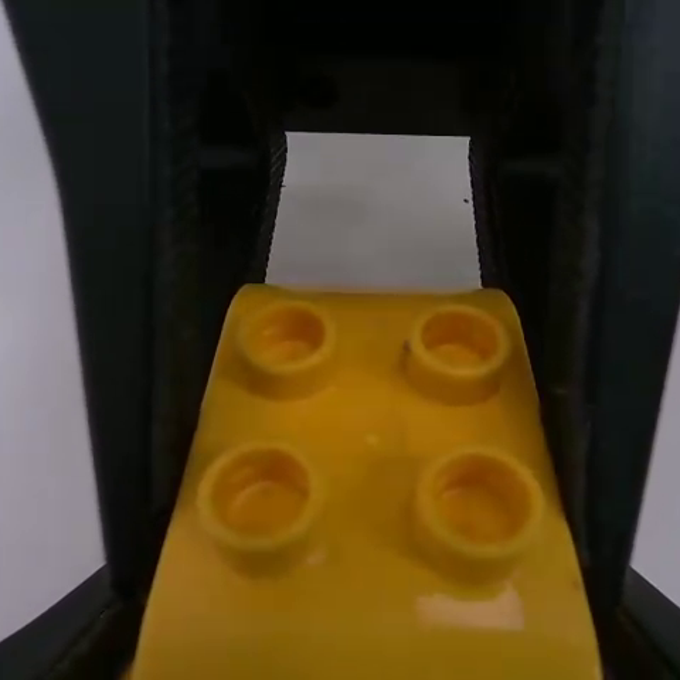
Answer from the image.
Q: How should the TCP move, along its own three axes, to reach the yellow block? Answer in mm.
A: 1 to the right, 34 up, 30 back
